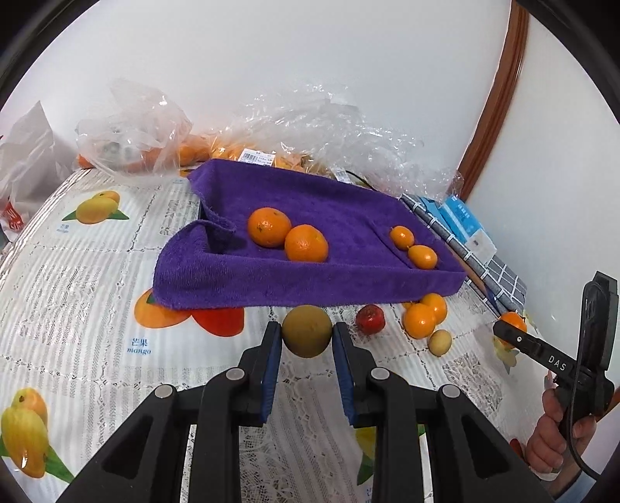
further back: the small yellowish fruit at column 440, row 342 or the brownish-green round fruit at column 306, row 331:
the small yellowish fruit
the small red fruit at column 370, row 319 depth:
18cm
